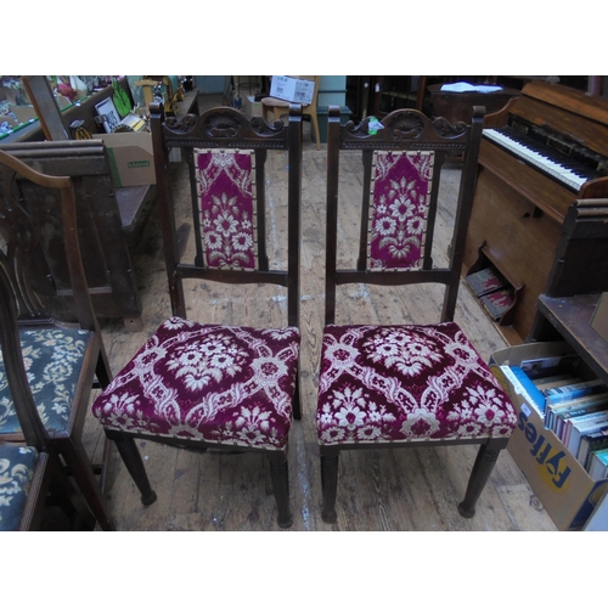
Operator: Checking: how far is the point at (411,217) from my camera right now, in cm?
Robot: Approximately 186 cm
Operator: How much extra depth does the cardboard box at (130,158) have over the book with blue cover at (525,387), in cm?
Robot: Approximately 86 cm
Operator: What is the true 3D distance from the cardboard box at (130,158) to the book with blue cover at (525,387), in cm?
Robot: Approximately 199 cm
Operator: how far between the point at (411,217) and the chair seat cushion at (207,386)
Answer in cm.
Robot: Approximately 78 cm
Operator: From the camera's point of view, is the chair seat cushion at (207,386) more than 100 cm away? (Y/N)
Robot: Y
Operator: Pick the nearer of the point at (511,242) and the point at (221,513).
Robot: The point at (221,513)
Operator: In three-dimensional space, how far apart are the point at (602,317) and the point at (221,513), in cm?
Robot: Approximately 130 cm
